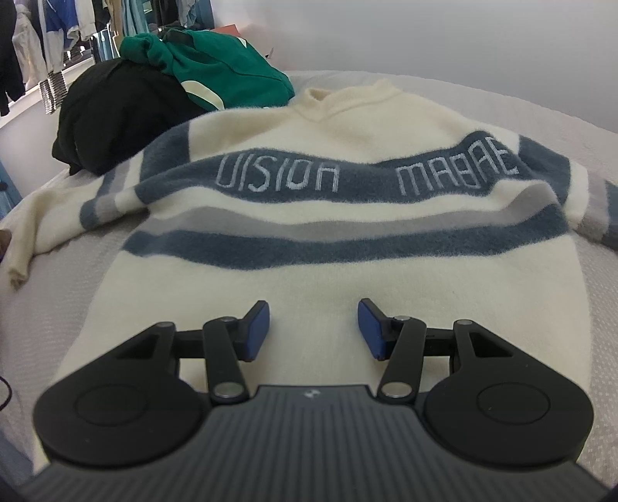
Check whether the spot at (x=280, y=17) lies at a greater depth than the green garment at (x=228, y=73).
Yes.
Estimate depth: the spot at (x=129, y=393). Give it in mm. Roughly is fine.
About 49 millimetres.
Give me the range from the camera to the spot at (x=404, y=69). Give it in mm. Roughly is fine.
About 1344 millimetres.
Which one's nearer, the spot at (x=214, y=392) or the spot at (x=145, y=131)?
The spot at (x=214, y=392).
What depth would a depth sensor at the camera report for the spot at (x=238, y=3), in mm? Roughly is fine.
About 1486 millimetres.
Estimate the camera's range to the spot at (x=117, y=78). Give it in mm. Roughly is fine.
About 385 millimetres.
